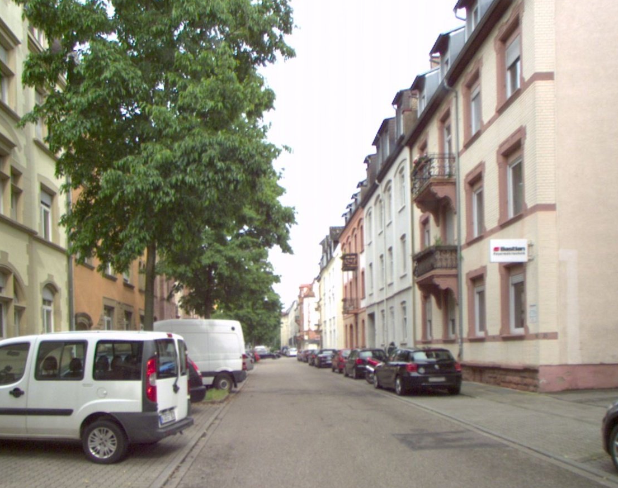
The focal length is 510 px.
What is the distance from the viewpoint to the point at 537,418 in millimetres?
10235

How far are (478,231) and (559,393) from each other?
701 centimetres

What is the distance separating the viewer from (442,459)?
6.85m

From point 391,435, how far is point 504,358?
309 inches

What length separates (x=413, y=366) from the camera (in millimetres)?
13947

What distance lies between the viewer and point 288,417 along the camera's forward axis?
11389 millimetres

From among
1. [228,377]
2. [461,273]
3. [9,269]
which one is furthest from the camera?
[461,273]

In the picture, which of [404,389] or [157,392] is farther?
[404,389]

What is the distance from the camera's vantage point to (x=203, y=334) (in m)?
17.2

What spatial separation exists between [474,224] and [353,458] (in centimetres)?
1323

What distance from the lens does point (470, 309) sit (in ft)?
59.7

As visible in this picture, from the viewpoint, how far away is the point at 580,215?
14.2m

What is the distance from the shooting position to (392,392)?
16492 mm

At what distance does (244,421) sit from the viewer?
1083cm

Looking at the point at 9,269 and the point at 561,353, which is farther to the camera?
the point at 9,269

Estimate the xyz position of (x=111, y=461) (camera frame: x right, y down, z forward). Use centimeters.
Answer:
(-261, 282, 607)

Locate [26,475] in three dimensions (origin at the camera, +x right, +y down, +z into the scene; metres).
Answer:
(-3.74, 3.01, 5.97)

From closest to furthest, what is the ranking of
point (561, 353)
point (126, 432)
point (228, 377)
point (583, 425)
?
point (126, 432)
point (583, 425)
point (561, 353)
point (228, 377)

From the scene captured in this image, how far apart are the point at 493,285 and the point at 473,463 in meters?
10.6

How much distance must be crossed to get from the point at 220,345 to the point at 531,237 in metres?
10.1

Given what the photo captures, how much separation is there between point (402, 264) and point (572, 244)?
13853mm

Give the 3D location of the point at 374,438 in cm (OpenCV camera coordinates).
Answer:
(116, 342, 856)

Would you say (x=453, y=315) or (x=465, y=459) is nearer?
(x=465, y=459)
